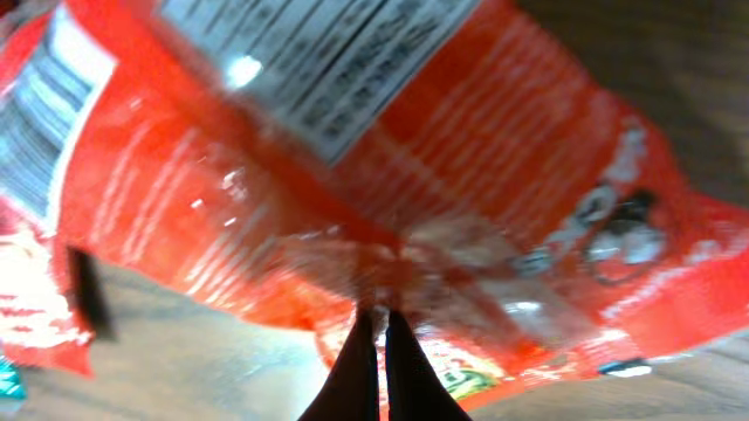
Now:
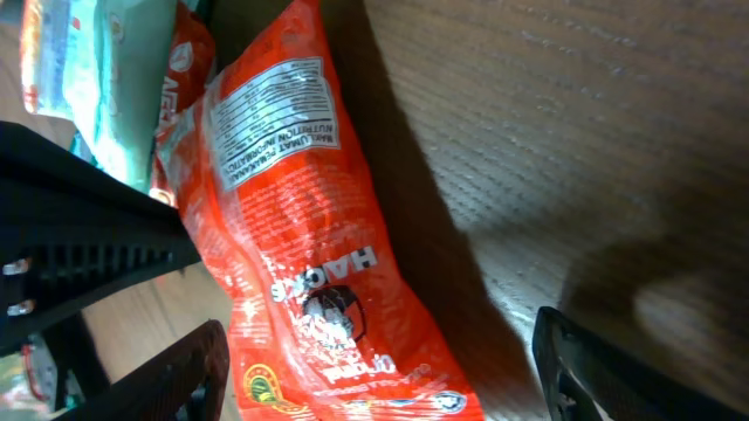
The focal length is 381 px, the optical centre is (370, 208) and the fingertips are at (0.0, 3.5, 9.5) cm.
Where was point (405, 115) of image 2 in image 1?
out of view
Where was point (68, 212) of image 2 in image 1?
out of view
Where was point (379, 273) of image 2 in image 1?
[656, 141]
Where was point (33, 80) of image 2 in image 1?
out of view
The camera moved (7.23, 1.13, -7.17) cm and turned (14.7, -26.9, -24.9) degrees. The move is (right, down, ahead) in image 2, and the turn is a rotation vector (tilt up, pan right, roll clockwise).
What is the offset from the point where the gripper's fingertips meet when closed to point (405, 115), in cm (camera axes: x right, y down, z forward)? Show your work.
In image 1: out of view, so can't triangulate
Estimated depth: about 12.3 cm
Right of the camera = (x - centre x) * depth / focal length = (405 - 370) * 12.3 / 381 = 1.1 cm
Down from the camera = (y - centre y) * depth / focal length = (115 - 208) * 12.3 / 381 = -3.0 cm
Offset = (right, down, depth) - fingertips = (1.1, -3.0, 12.3) - (0.0, 3.5, 9.5) = (1.1, -6.5, 2.8) cm
Between the fingers? no
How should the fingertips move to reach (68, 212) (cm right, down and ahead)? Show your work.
In image 1: out of view, so can't triangulate
Estimated depth: about 12.6 cm
Right of the camera = (x - centre x) * depth / focal length = (68 - 370) * 12.6 / 381 = -10.0 cm
Down from the camera = (y - centre y) * depth / focal length = (212 - 208) * 12.6 / 381 = 0.1 cm
Offset = (right, down, depth) - fingertips = (-10.0, 0.1, 12.6) - (0.0, 3.5, 9.5) = (-10.0, -3.4, 3.1) cm
Between the fingers? no
